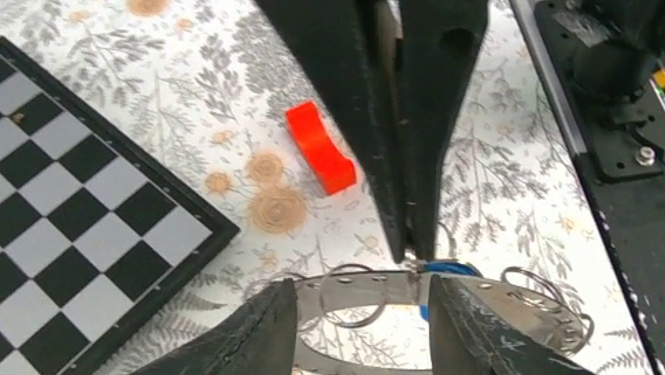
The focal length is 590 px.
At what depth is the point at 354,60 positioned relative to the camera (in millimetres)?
126

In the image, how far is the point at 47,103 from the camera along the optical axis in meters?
0.508

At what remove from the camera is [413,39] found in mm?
120

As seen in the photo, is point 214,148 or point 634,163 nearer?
point 634,163

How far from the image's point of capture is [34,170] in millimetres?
471

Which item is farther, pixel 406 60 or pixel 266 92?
pixel 266 92

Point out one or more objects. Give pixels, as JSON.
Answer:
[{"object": "keyring", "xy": [353, 370]}]

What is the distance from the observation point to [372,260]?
1.403 ft

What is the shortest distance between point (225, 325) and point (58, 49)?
0.546 metres

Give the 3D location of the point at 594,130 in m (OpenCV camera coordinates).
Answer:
(0.210, -0.045, 0.461)

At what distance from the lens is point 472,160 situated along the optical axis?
46.7 centimetres

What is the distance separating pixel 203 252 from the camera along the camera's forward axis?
421 mm

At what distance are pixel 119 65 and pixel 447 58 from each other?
1.608ft

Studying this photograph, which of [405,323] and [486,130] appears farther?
[486,130]

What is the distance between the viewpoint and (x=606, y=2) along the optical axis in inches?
15.40

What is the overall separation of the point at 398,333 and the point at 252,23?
0.330 m

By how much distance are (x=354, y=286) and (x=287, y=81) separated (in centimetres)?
37.0

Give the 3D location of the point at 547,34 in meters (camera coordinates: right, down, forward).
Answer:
(0.192, -0.135, 0.518)
